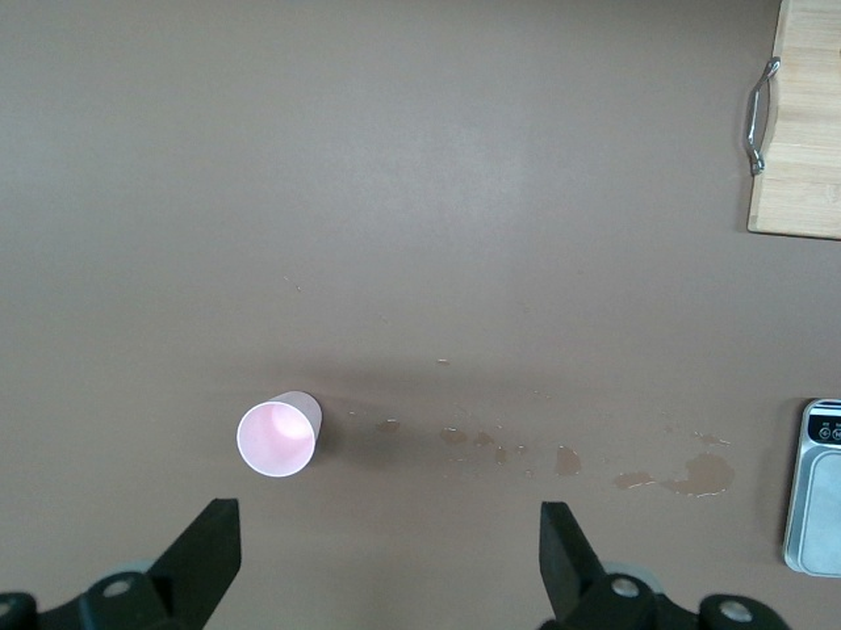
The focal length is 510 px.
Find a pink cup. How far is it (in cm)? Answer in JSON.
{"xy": [279, 429], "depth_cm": 57.0}
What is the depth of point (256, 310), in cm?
56.4
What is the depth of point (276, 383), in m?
0.575
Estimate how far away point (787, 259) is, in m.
0.554
